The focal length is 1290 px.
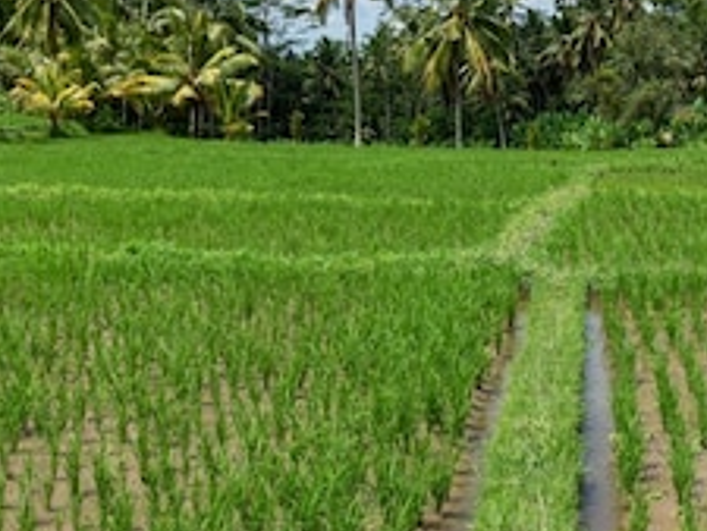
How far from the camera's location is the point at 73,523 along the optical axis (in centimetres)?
434

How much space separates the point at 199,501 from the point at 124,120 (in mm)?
31521

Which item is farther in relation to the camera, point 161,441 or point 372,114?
point 372,114

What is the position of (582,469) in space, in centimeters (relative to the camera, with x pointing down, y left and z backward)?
(76, -86, -480)

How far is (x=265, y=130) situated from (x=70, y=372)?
36550mm

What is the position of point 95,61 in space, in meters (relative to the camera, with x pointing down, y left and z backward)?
(-5.32, 6.60, -34.03)

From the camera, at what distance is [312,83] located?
140 ft

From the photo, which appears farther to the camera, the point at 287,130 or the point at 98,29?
the point at 287,130

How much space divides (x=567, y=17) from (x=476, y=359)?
40.5 meters

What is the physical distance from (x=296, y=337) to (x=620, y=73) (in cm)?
3105

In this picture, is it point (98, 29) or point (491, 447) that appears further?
point (98, 29)

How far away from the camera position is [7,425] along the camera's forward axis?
5.37 meters

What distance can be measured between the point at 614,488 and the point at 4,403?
101 inches

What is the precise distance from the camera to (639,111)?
3537 cm

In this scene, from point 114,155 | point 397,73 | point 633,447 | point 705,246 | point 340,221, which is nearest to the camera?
point 633,447

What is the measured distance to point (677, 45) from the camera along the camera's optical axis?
36.4m

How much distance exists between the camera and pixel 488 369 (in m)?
6.47

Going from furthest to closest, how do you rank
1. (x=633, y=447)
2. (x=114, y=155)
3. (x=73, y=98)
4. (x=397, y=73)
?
(x=397, y=73) > (x=73, y=98) > (x=114, y=155) > (x=633, y=447)

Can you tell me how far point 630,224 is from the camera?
38.8 feet

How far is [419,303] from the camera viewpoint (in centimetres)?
775

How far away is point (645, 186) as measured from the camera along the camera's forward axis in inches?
643

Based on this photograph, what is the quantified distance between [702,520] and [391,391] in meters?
1.56

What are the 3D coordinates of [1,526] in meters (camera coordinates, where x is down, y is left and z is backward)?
(0.80, 1.08, -4.27)
